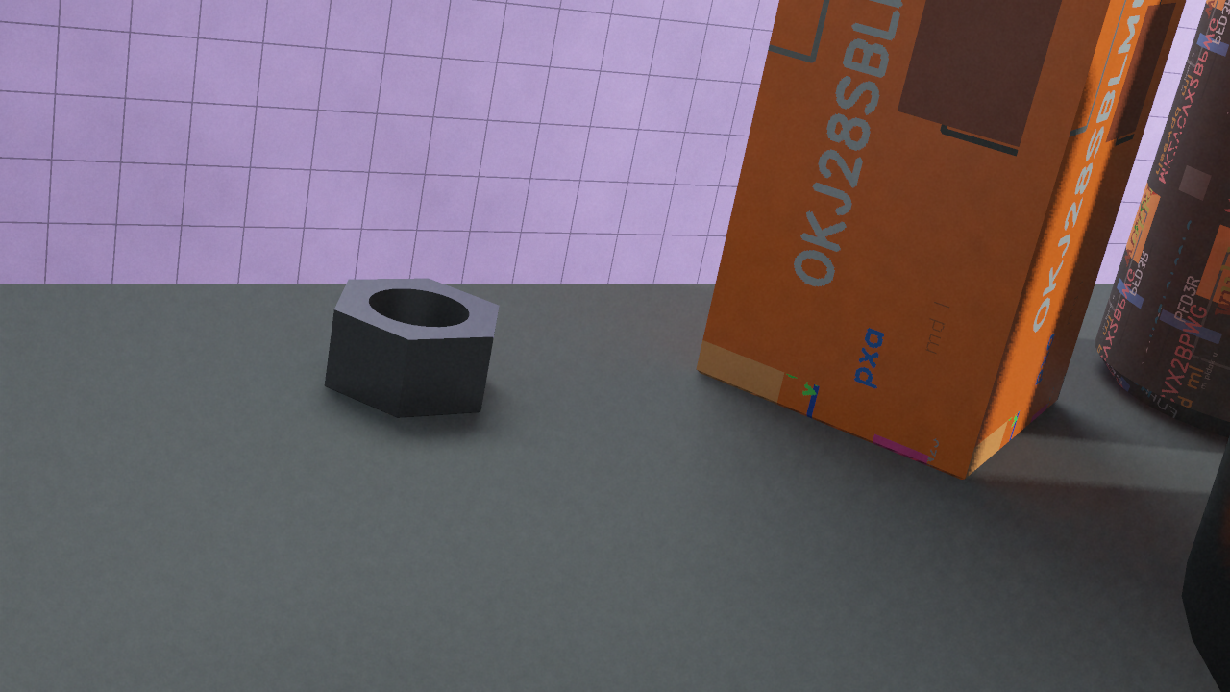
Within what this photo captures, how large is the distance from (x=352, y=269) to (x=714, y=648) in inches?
20.23

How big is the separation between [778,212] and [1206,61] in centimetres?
12.2

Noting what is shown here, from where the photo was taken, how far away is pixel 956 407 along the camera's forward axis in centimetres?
31.7

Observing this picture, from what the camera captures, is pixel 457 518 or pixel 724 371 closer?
pixel 457 518

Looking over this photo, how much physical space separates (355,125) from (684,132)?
181mm

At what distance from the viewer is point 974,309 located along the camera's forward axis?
12.21 inches

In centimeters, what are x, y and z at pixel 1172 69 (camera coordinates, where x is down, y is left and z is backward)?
(-17.4, -35.1, -94.2)

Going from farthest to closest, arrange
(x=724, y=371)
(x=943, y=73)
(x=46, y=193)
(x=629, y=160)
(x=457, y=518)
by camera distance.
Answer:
(x=629, y=160)
(x=46, y=193)
(x=724, y=371)
(x=943, y=73)
(x=457, y=518)

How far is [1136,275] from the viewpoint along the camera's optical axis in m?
0.386

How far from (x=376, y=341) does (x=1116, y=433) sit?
0.604 feet

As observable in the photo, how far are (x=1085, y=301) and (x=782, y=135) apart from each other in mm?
93

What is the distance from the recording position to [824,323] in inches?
12.96

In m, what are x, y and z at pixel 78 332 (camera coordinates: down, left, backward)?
(-0.003, 0.110, -0.306)

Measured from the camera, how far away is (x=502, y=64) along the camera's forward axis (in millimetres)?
719

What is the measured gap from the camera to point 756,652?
0.790 feet

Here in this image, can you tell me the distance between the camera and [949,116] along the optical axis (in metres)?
0.304

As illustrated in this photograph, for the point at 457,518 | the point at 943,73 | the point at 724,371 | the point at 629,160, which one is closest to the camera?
the point at 457,518

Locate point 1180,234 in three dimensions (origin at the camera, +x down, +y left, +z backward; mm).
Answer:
(-28, -140, -371)

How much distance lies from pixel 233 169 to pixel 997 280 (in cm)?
45.2

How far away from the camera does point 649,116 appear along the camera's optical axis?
2.530 feet

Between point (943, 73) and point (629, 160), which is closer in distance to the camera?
point (943, 73)

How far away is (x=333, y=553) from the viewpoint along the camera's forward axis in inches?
9.63
